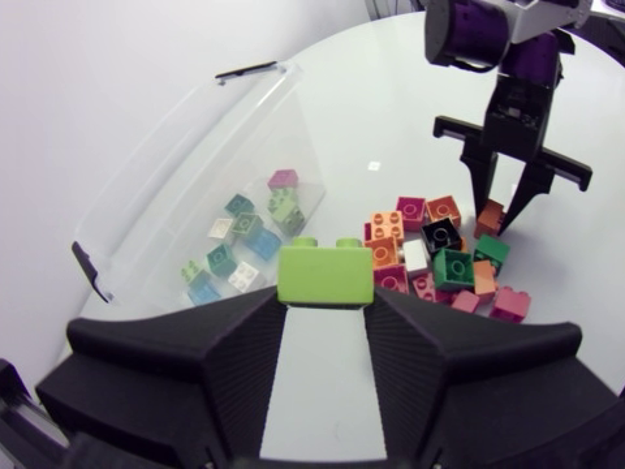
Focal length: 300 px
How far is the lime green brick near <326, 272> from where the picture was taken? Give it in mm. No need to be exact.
92 millimeters.
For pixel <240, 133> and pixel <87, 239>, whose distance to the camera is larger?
Pixel <87, 239>.
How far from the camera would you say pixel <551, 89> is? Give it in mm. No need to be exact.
149 millimeters.
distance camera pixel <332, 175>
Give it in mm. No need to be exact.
411 millimeters.
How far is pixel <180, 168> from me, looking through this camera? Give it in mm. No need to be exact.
362 millimeters.
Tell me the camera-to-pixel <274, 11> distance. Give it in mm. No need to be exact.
707 millimeters.
